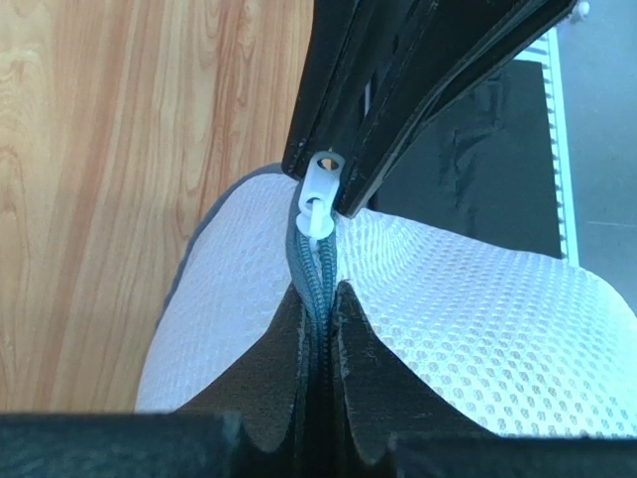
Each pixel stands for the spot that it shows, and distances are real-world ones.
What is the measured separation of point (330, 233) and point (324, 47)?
0.128 feet

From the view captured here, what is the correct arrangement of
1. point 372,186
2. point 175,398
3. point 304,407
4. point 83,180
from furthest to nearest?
point 83,180 → point 175,398 → point 372,186 → point 304,407

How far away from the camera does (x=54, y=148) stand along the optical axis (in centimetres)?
32.4

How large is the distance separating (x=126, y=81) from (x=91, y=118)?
0.028m

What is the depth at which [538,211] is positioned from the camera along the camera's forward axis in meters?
0.385

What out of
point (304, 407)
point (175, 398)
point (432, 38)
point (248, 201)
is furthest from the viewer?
point (248, 201)

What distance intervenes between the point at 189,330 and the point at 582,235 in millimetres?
289

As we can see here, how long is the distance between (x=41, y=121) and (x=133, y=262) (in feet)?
0.286

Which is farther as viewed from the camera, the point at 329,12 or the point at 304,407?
the point at 329,12

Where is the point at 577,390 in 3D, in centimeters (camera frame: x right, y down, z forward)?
(6.7, 3.9, 16.6)

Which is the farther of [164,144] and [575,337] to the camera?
[164,144]

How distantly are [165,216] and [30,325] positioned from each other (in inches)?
3.21

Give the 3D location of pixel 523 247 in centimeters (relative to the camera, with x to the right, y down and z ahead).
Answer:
(12.0, 0.5, 37.5)

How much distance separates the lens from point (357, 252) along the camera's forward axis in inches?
6.60

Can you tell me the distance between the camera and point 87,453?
0.109 feet

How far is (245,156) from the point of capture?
0.351 meters

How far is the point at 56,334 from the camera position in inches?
11.79

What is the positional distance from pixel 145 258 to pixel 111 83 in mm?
98

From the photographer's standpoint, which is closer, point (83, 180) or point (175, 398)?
point (175, 398)

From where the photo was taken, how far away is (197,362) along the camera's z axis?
0.558 feet

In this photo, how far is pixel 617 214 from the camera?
40.2 cm

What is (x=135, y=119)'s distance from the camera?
340mm

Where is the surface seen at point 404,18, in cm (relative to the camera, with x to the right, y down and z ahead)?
(1.7, -4.2, 12.2)
